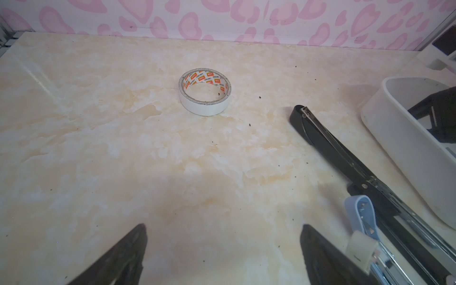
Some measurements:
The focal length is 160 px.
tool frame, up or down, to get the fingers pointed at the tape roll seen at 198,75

up

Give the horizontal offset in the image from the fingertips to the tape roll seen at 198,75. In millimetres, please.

40 left

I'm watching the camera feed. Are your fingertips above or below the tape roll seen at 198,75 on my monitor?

below

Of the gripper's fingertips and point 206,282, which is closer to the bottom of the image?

point 206,282

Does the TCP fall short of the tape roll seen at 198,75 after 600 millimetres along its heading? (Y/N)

N

